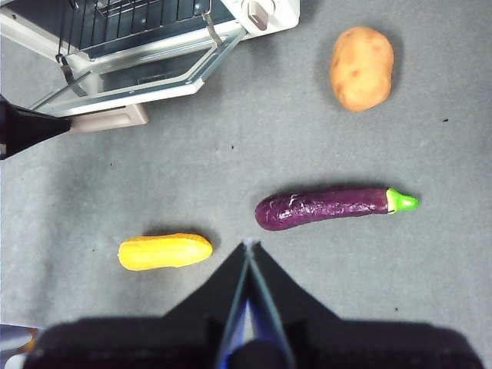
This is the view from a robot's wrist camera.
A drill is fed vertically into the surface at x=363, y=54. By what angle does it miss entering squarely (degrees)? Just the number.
6
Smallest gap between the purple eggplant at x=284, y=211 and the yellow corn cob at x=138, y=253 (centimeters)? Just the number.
7.8
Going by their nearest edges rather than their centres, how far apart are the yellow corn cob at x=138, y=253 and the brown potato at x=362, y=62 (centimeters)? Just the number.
22.8
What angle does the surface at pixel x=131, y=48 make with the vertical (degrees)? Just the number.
13
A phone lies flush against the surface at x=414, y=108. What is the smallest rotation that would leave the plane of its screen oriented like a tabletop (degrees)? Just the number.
0
